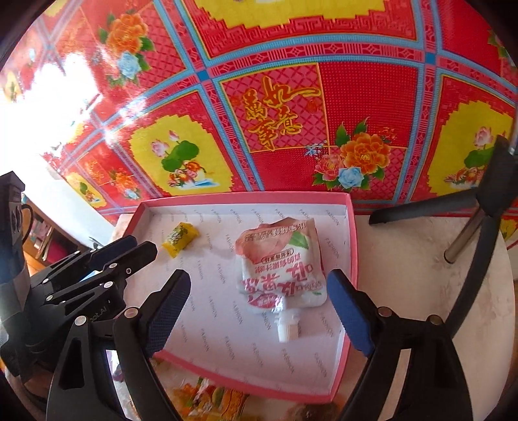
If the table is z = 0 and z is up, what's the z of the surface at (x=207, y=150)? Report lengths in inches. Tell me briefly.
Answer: Its height is 3.5 inches.
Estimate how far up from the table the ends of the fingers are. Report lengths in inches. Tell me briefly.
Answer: The drop is 2.0 inches.
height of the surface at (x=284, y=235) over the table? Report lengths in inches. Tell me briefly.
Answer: Its height is 1.3 inches.
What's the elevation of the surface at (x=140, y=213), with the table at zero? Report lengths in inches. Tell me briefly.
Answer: Its height is 0.8 inches.
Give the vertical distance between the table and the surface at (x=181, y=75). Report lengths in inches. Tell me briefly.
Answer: It's 6.3 inches up.
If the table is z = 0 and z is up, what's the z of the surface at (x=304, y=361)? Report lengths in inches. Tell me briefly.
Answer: Its height is 0.0 inches.
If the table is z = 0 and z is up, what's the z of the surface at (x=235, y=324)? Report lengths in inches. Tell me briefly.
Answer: It's 0.0 inches up.
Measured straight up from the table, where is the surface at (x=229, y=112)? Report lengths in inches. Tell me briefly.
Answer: It's 4.7 inches up.
